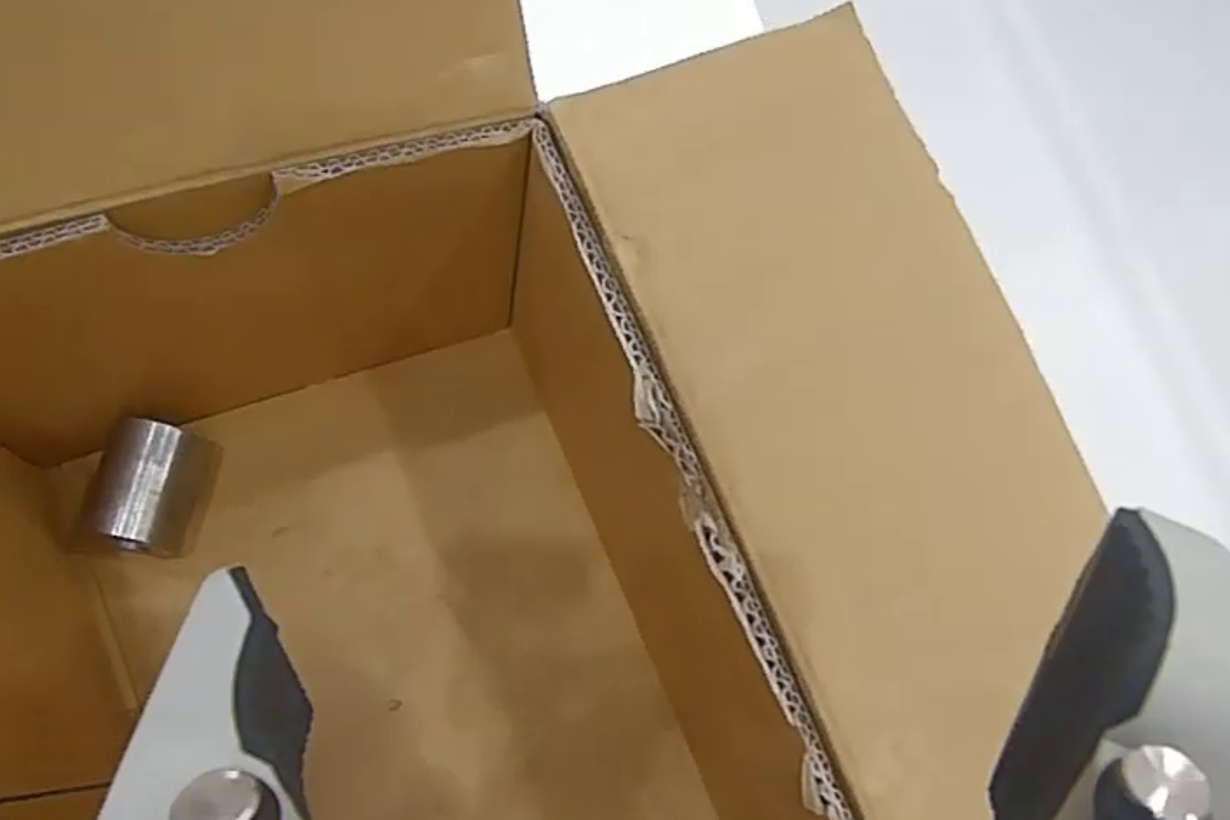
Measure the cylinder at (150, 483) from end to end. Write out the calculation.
Real size: about 5.5 cm
Edges: (125, 552), (172, 424)
Apparent size = sqrt((172 - 125)^2 + (552 - 424)^2) = 136 px
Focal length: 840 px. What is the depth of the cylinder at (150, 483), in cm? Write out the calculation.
Depth = focal length * real size / apparent size = 840 * 5.5 / 136 = 34.0 cm
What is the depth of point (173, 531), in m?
0.353
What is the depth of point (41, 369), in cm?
28.9
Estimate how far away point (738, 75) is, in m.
0.302
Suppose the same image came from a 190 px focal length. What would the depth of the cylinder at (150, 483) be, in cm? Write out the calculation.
Depth = focal length * real size / apparent size = 190 * 5.5 / 136 = 7.7 cm
